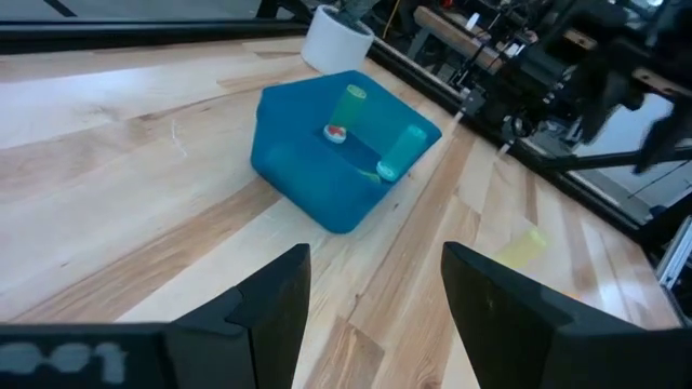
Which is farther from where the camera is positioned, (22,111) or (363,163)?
(363,163)

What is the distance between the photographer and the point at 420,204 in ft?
1.278

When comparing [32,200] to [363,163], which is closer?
[32,200]

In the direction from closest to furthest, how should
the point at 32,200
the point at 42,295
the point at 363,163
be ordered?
the point at 42,295 → the point at 32,200 → the point at 363,163

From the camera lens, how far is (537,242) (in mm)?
320

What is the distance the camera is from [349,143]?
414 mm

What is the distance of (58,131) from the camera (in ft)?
0.777

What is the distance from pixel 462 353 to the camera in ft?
0.861

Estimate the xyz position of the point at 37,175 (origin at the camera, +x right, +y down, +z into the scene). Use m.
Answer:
(-0.187, -0.013, 0.208)

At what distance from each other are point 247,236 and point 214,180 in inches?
2.24

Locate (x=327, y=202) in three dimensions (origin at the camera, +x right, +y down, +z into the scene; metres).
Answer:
(-0.017, 0.004, 0.275)

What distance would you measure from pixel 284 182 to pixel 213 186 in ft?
0.182

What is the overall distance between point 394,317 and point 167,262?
0.520 ft

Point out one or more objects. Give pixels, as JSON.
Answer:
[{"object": "basket", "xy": [341, 146]}]

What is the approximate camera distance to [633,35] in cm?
27.7

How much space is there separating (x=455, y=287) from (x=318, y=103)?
304mm

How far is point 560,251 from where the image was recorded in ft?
1.555

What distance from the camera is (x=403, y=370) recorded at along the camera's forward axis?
229 millimetres
